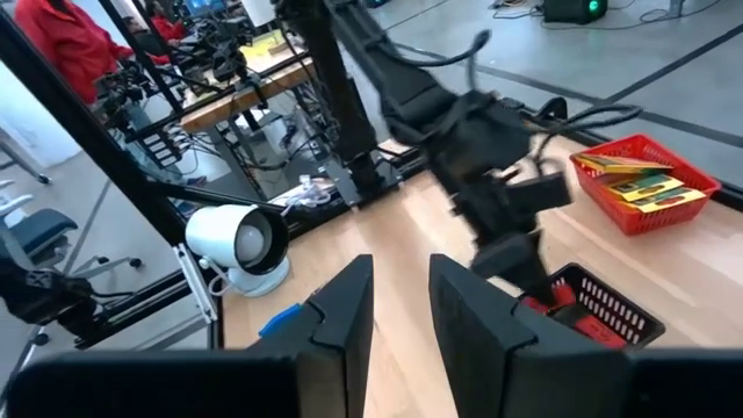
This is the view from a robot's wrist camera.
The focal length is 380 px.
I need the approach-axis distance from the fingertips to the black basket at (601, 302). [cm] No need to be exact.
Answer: That'd be 26 centimetres.
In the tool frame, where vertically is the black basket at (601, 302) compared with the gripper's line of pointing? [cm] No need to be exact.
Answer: It's 19 centimetres down.
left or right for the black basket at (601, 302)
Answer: right
